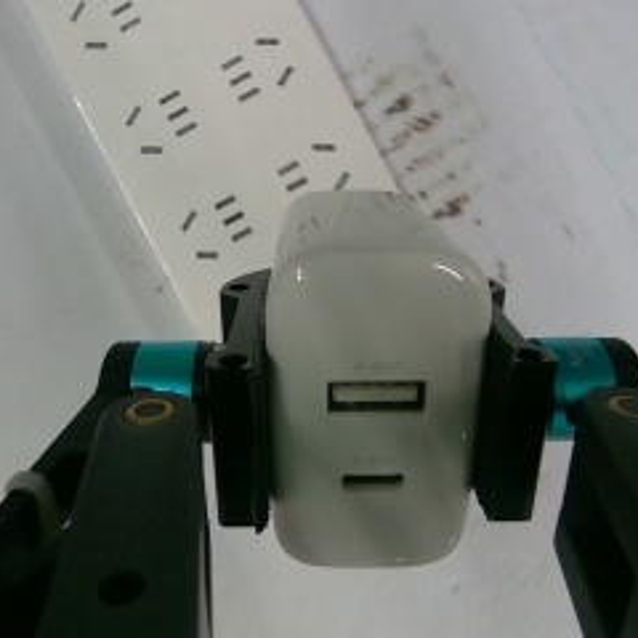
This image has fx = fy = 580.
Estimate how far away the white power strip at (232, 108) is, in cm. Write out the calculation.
Physical size: about 8.4 cm
Edge pixels: (115, 171), (326, 59)
Size in pixels = sqrt((326 - 115)^2 + (171 - 59)^2) = 239 px
Depth = focal length * physical size / size in pixels = 580 * 8.4 / 239 = 20.4 cm
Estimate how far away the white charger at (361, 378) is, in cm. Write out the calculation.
Physical size: about 3.2 cm
Edge pixels: (272, 378), (479, 378)
Size in pixels = 479 - 272 = 207 px
Depth = focal length * physical size / size in pixels = 580 * 3.2 / 207 = 9.0 cm
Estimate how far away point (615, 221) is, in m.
0.23
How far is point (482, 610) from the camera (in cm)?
23.4
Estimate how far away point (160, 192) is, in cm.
20.5
